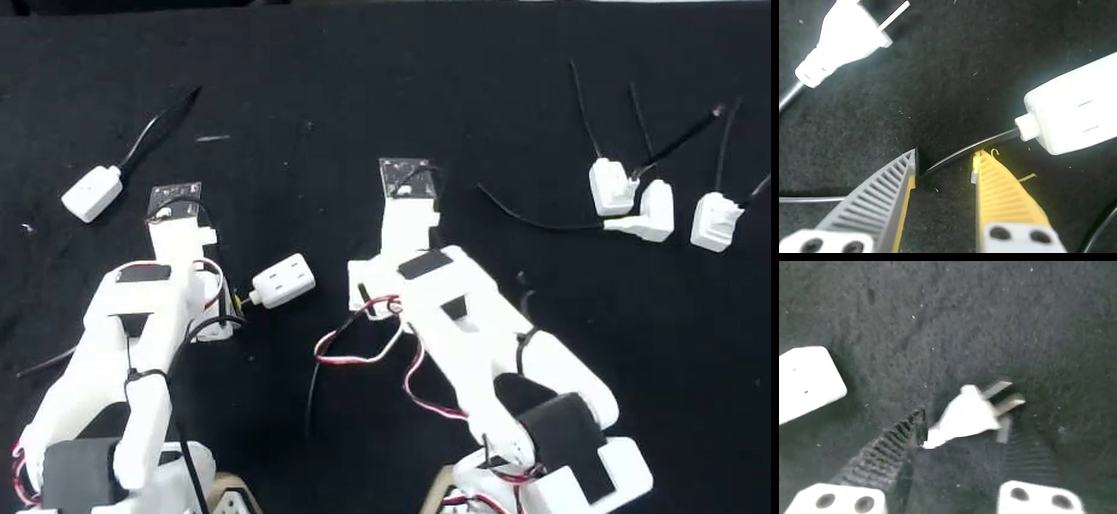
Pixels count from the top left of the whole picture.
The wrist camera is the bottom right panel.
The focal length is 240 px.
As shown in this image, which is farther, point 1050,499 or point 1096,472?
point 1096,472

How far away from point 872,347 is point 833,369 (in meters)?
0.023

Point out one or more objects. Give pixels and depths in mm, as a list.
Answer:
- socket [804,383]: 123 mm
- white two-prong plug [965,414]: 117 mm

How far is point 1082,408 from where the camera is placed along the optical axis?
0.381 feet

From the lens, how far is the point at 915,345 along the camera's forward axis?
0.124 meters

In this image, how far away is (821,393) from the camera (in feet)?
0.408

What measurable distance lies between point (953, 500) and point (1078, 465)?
6.9 cm

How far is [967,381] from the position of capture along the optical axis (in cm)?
12.3

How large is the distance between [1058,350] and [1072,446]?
4.9cm

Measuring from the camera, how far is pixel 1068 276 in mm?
108

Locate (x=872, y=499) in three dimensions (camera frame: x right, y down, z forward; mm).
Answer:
(-23, 36, 76)

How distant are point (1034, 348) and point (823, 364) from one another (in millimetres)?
106

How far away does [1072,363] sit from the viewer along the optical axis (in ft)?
0.373

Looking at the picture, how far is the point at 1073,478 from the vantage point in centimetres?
12.2

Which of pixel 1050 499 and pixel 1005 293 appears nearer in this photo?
pixel 1050 499

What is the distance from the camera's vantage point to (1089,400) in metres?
0.115

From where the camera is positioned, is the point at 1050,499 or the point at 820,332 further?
the point at 820,332

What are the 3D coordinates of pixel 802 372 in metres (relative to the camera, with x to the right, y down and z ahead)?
(-0.072, -0.006, 0.122)
